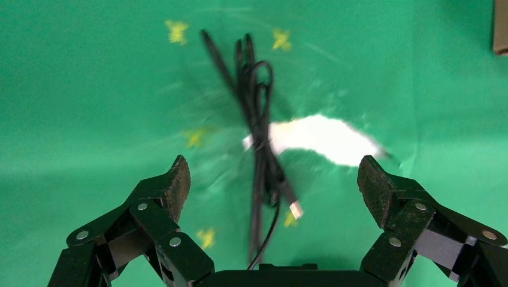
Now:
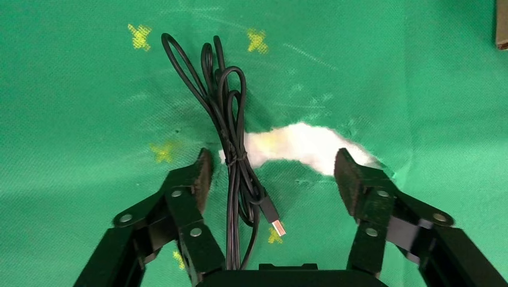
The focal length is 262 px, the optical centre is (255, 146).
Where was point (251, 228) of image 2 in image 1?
[273, 210]
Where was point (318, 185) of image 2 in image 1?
[331, 173]
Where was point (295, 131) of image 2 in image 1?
[312, 122]
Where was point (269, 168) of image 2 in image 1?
[288, 156]
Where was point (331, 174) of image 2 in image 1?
[343, 164]
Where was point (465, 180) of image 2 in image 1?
[464, 173]
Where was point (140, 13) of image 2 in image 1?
[177, 10]
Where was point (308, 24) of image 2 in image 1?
[328, 26]
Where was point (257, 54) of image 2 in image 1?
[281, 51]
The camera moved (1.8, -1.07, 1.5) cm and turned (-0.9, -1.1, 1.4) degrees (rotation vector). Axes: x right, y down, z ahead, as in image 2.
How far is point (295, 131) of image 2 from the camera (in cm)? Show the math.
Same point in image 1: (312, 122)
Lens distortion: small
With the camera's turn undone = (312, 122) rotated by (0.9, 1.1, -1.4) degrees = (317, 116)
Parallax in x = 317 - 295 = 22 px
Pixels from centre = 317 - 255 = 62 px
Depth = (focal length · move right - pixels from centre · move ahead) / parallax = (262 · 1.8 - 62 · 1.5) / 22 = (471.6 - 93) / 22 = 378.6 / 22 = 17.2 cm
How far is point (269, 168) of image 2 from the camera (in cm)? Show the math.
Same point in image 1: (288, 156)
Lens distortion: small
With the camera's turn undone = (288, 156) rotated by (0.9, 1.1, -1.4) degrees = (293, 151)
Parallax in x = 293 - 269 = 24 px
Pixels from centre = 293 - 255 = 38 px
Depth = (focal length · move right - pixels from centre · move ahead) / parallax = (262 · 1.8 - 38 · 1.5) / 24 = (471.6 - 57) / 24 = 414.6 / 24 = 17.3 cm
